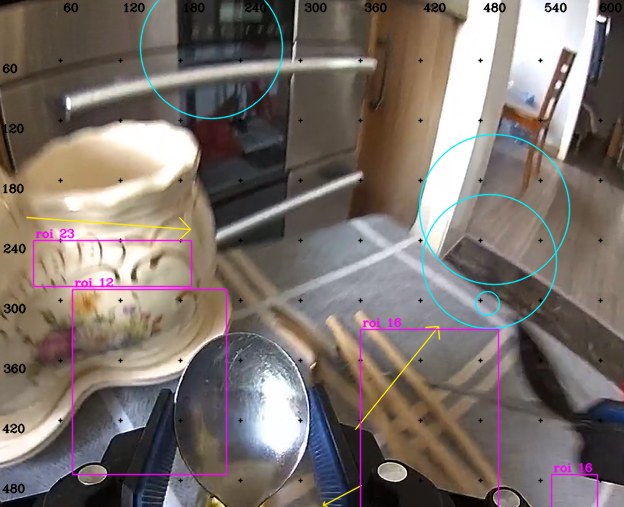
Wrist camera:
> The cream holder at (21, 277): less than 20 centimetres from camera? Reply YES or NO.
YES
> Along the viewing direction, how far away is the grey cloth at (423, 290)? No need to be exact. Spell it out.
twenty-nine centimetres
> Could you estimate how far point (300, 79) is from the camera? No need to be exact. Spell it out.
fifty-five centimetres
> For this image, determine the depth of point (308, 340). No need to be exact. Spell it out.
twenty-three centimetres
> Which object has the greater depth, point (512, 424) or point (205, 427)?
point (512, 424)
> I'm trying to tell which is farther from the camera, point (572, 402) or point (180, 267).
point (572, 402)
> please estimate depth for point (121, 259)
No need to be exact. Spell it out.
thirteen centimetres
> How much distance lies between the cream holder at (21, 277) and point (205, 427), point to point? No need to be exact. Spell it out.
eight centimetres
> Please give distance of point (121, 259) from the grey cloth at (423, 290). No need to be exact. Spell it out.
twenty-two centimetres
